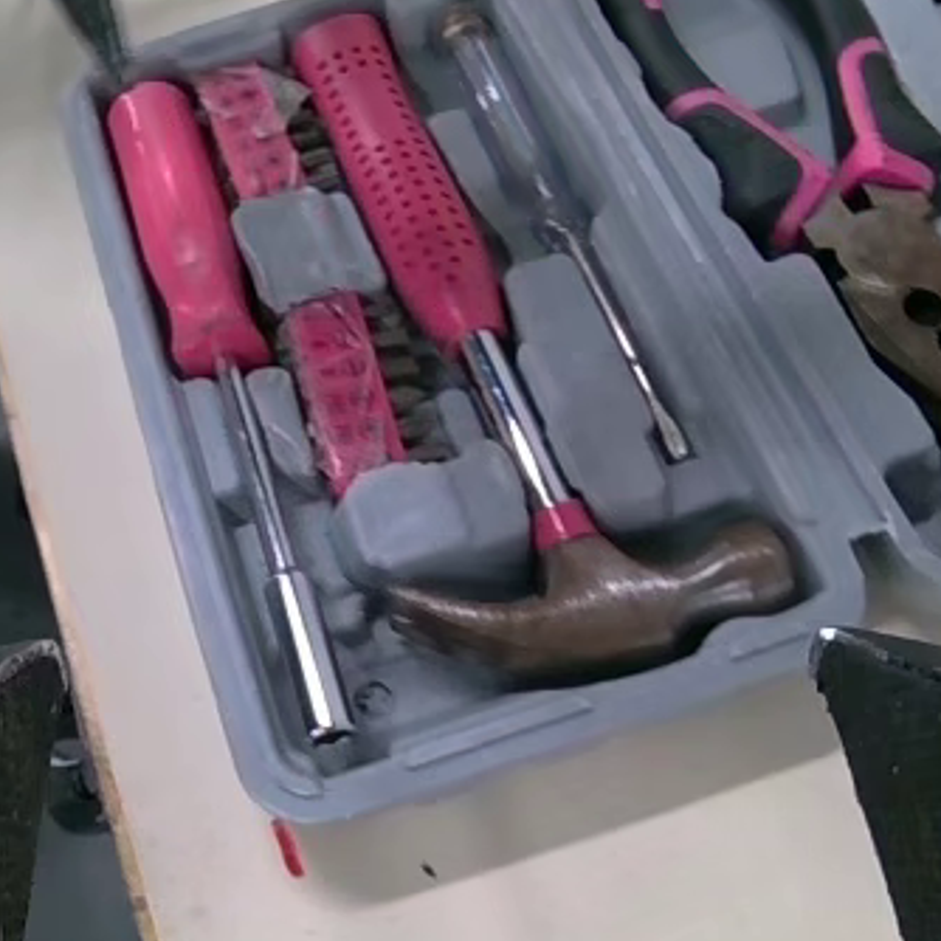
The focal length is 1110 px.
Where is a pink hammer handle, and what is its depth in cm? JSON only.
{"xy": [167, 176], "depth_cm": 25.9}
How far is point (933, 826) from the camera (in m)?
0.083
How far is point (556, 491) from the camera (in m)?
0.218
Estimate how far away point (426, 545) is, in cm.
21.4
